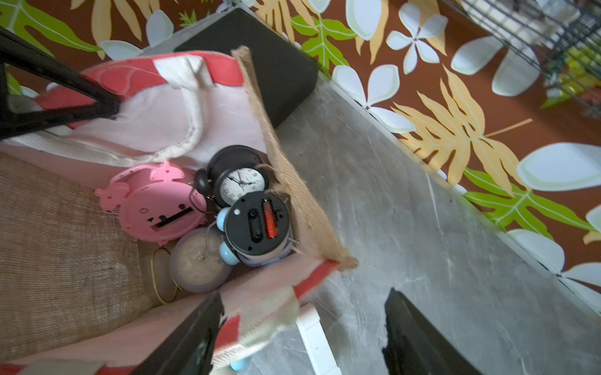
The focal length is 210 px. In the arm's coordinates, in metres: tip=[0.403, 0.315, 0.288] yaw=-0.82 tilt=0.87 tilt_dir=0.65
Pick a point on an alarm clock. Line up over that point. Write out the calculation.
Alarm clock: pixel (256, 224)
Spot straight below the gripper: (292, 300)
Offset right in the image ≈ -0.037 m
Offset up in the image ≈ 0.074 m
Image right, in the arm's axes = (cos(yaw), sin(yaw)) = (cos(-0.82), sin(-0.82)) = (0.682, -0.731)
Image up, in the arm's axes = (-sin(yaw), cos(yaw)) = (0.731, 0.682)
Move = offset right × image right + offset up × image up = -0.037 × (0.682, -0.731) + 0.074 × (0.731, 0.682) = (0.029, 0.078) m
New position = tip + move = (0.403, 0.315) + (0.029, 0.078) = (0.432, 0.393) m
Length of the move = √(0.029² + 0.078²) = 0.083 m
Lined up already (within 0.02 m)? 0.083 ≥ 0.02, so no
